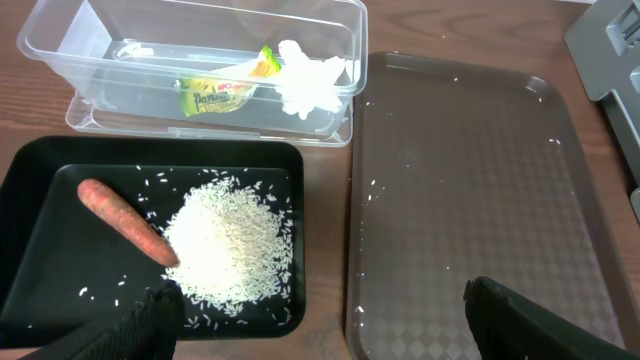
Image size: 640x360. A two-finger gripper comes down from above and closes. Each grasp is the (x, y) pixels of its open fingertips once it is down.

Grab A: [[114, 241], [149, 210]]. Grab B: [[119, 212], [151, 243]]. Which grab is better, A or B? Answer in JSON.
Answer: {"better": "A", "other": "too_narrow"}

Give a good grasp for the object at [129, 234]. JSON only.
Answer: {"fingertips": [[113, 243], [150, 209]]}

